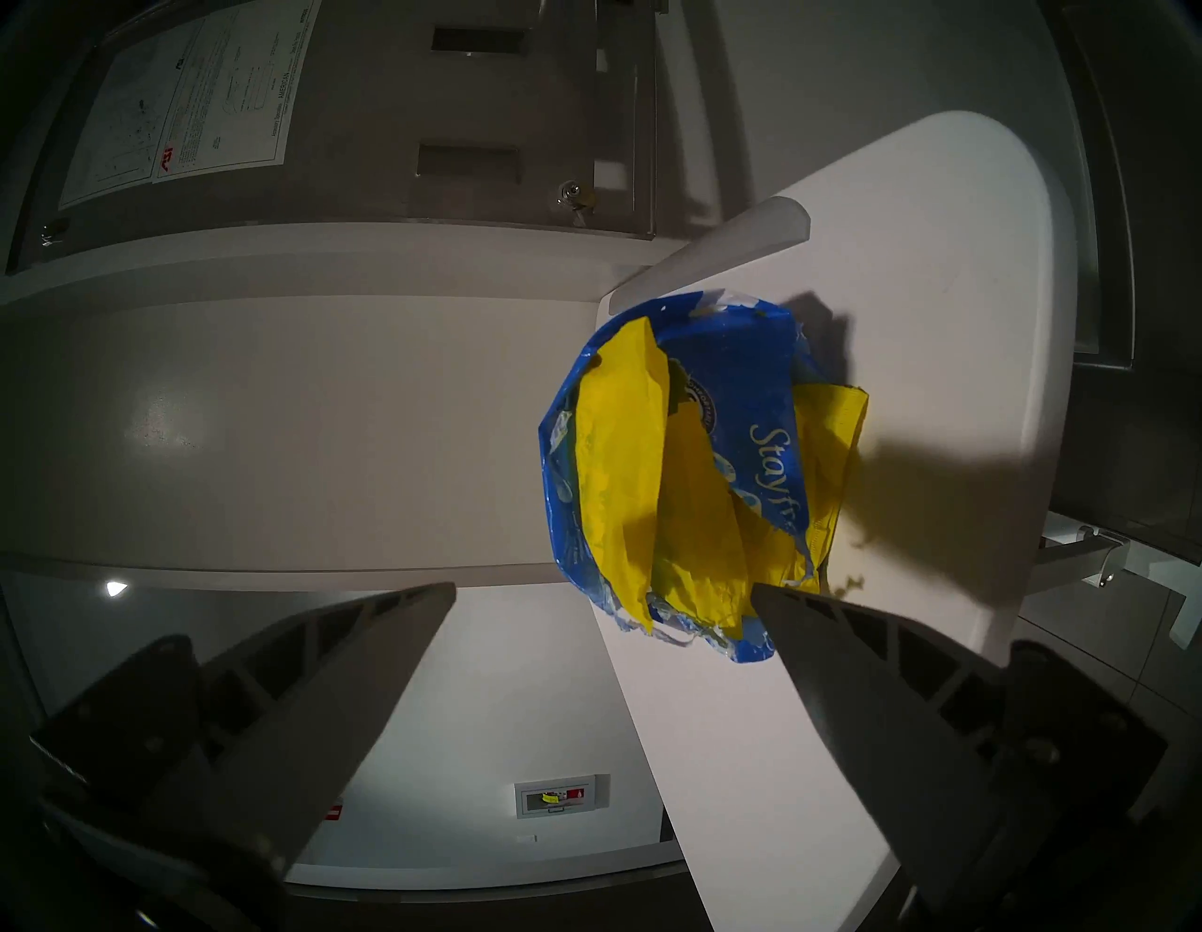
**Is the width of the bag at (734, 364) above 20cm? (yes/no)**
no

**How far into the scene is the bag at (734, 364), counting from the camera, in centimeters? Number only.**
17.6

